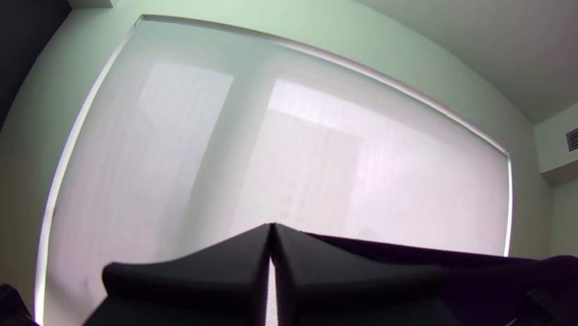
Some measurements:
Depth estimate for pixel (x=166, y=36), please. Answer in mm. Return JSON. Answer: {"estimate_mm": 745}
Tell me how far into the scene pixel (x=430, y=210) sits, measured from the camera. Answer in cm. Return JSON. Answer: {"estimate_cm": 73.6}
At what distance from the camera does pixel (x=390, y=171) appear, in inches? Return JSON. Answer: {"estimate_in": 29.3}
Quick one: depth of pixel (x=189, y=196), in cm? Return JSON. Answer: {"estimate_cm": 62.9}
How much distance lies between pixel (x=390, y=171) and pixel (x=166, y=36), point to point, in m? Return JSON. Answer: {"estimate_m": 0.929}
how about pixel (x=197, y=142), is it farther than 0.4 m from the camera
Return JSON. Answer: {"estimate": true}
